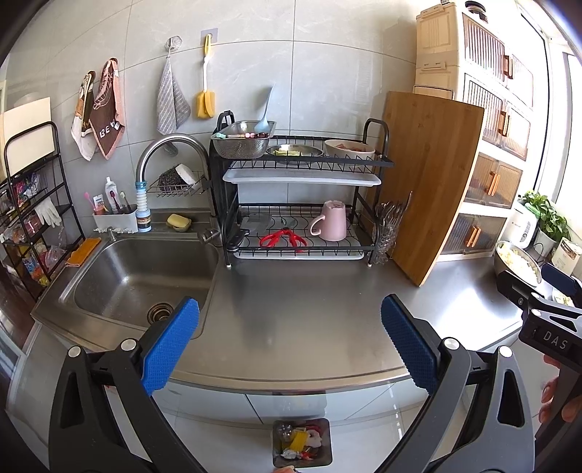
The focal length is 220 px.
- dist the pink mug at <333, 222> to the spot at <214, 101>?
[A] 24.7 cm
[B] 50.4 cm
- B
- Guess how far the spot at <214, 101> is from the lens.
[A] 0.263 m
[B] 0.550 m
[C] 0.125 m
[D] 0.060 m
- B
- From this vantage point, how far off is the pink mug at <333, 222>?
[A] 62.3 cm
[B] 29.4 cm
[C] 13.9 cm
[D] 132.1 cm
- A
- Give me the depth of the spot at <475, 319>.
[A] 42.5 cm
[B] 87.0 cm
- A
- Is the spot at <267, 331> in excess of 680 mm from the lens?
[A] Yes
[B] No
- B
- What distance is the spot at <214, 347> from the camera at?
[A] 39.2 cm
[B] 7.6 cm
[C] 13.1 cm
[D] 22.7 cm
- A
